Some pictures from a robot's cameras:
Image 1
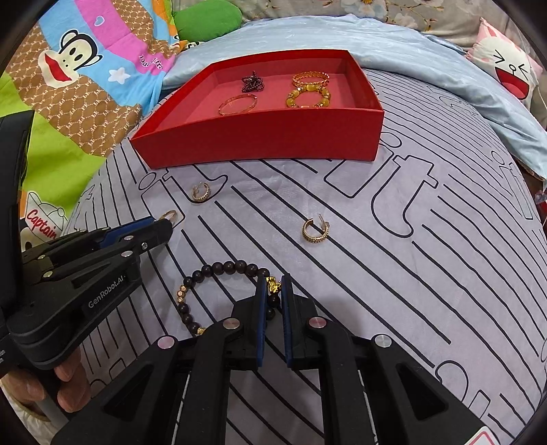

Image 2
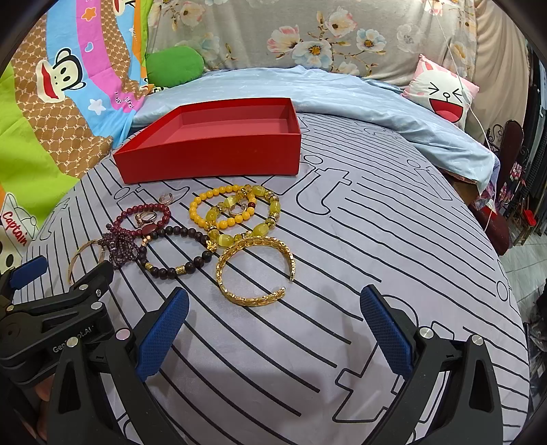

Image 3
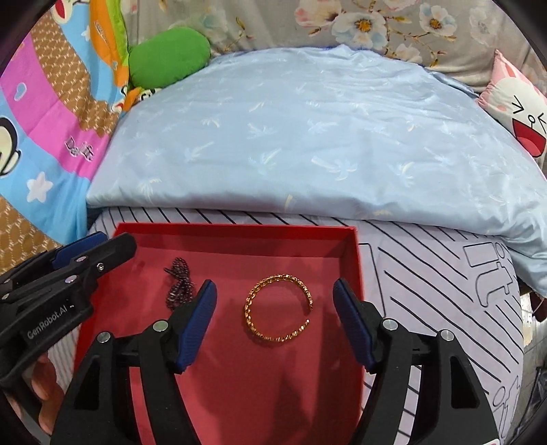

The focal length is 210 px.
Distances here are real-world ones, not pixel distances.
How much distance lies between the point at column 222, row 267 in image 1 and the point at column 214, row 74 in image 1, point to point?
0.351 meters.
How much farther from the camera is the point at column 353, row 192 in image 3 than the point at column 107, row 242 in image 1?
0.072 meters.
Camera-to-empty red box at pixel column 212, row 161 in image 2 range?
0.221 meters.
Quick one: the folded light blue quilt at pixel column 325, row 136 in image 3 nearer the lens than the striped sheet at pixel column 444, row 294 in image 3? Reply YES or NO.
NO.
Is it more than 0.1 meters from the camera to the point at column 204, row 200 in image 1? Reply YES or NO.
YES.
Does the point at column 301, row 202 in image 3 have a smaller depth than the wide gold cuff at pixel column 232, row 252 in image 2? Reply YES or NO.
NO.
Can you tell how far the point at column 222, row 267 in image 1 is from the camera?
0.137 meters.
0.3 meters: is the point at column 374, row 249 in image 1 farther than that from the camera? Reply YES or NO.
NO.
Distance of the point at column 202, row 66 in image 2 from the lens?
0.854 meters.
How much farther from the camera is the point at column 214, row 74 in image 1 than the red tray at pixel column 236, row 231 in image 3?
0.125 meters.
